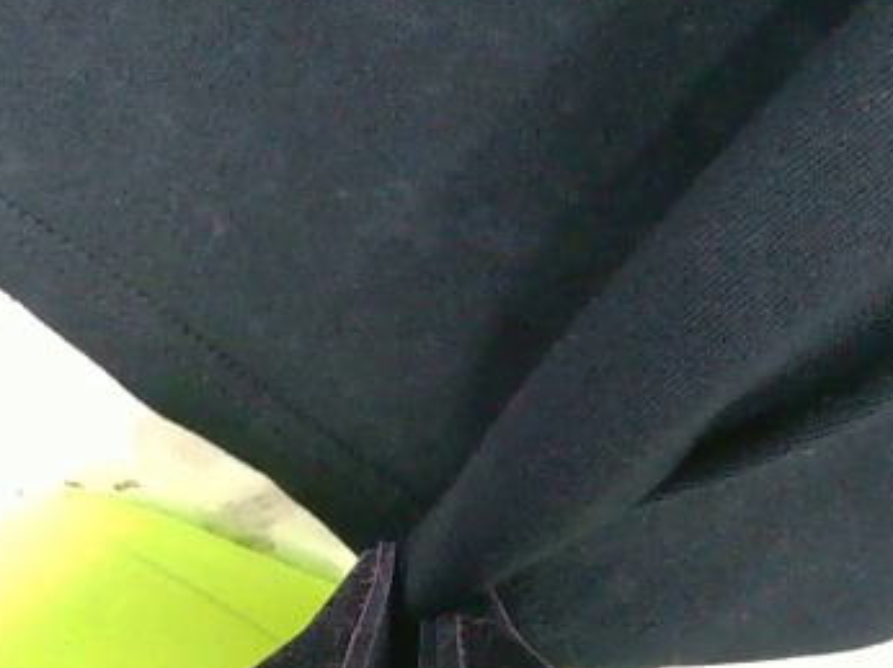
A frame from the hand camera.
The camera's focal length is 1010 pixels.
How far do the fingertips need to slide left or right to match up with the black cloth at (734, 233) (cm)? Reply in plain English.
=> Laterally, the black cloth at (734, 233) lies away from the gripper tips by 4.0 cm to the right.
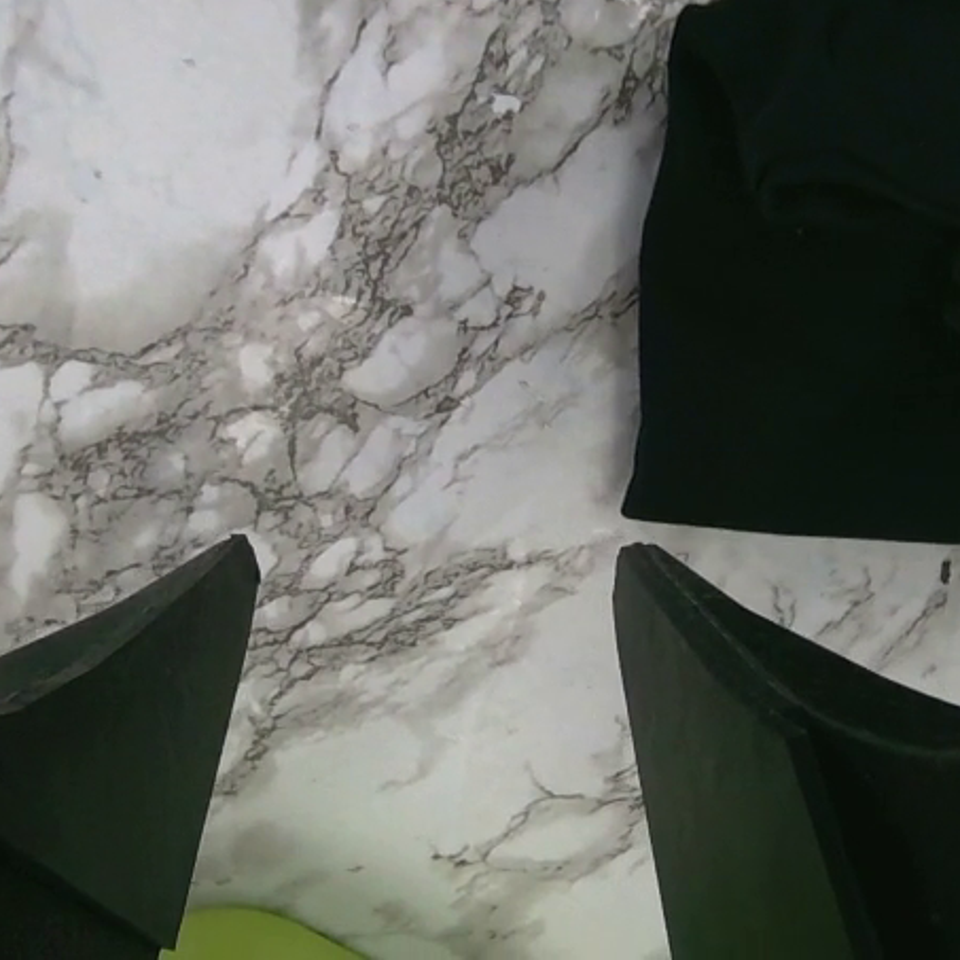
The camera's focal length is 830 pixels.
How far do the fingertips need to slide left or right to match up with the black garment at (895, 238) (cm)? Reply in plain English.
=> Laterally, the black garment at (895, 238) lies away from the gripper tips by 12.9 cm to the right.
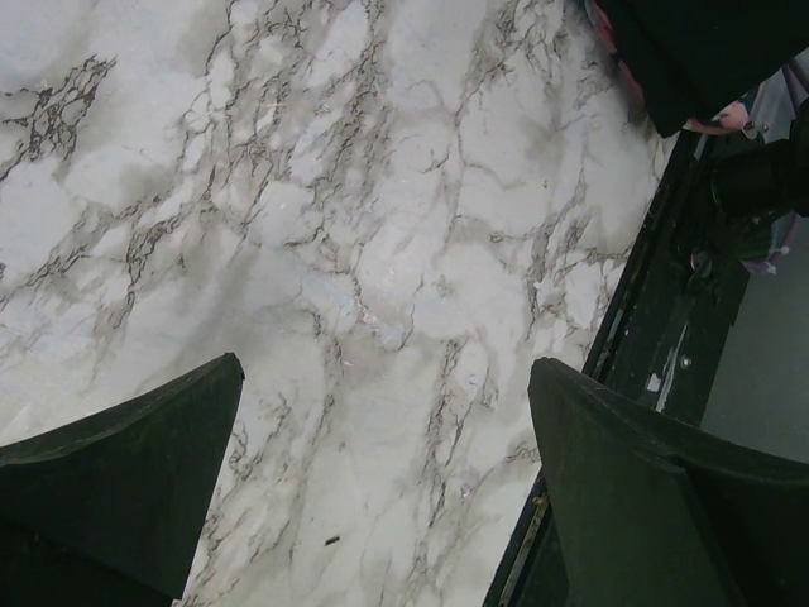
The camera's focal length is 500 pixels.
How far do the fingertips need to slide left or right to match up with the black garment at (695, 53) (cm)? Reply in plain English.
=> Laterally, the black garment at (695, 53) lies away from the gripper tips by 24.5 cm to the right.
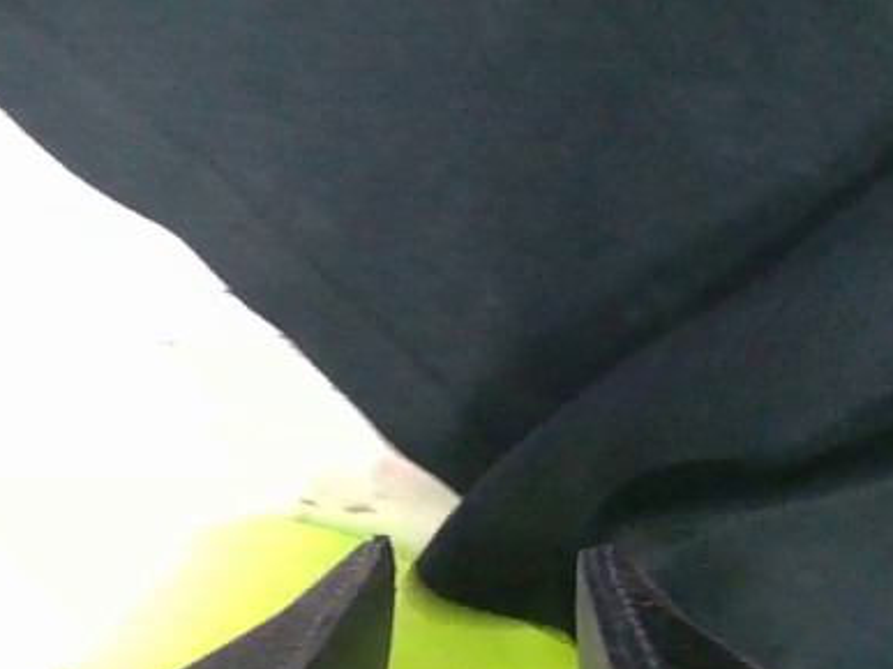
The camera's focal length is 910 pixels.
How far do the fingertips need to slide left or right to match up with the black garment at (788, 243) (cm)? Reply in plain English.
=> Laterally, the black garment at (788, 243) lies away from the gripper tips by 4.5 cm to the right.
